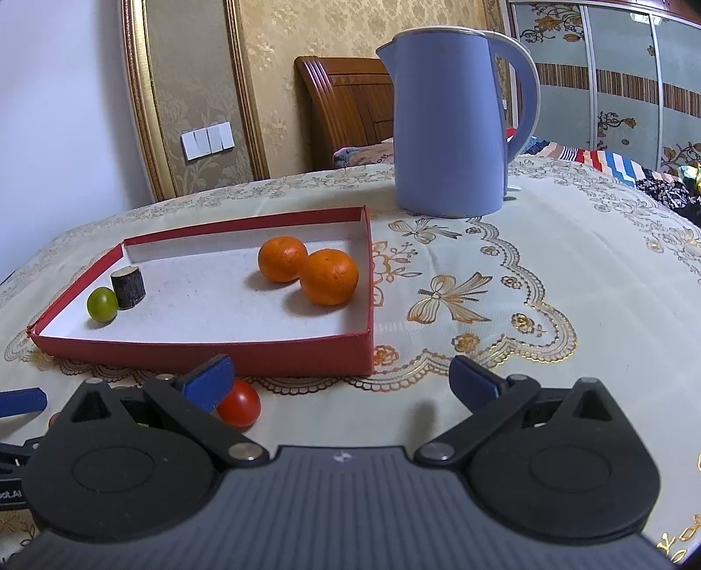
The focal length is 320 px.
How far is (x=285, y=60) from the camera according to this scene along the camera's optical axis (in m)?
1.042

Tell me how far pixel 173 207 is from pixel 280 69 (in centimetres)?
79.2

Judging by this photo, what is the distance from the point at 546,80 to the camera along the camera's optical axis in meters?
2.374

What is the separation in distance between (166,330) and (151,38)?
3.226 ft

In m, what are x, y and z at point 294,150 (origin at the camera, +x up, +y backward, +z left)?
(0.492, -1.195, 0.180)

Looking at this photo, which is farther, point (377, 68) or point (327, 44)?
point (377, 68)

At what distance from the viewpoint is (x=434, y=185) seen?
359mm

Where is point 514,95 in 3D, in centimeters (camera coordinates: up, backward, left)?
(166.5, -235.7, -159.0)

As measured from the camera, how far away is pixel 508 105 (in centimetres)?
229.3

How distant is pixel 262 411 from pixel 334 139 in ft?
3.717

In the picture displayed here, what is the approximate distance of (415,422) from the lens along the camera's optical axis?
151 millimetres

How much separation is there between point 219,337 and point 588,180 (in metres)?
0.632

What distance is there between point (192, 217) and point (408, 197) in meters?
0.344

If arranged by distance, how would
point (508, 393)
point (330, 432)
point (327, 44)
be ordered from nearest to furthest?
point (508, 393) < point (330, 432) < point (327, 44)

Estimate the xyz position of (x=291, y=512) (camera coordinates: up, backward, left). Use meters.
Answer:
(-0.037, -0.041, 0.008)

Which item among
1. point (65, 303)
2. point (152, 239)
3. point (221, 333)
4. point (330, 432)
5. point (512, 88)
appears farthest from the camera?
point (512, 88)

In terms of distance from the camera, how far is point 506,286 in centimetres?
23.4

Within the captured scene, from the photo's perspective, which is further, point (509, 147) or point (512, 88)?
point (512, 88)

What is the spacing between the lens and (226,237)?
0.347 metres

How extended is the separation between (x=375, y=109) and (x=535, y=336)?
1.335m

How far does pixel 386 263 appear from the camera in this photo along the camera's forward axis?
0.960 ft

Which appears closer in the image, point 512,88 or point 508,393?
point 508,393

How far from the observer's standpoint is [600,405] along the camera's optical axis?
0.062 meters
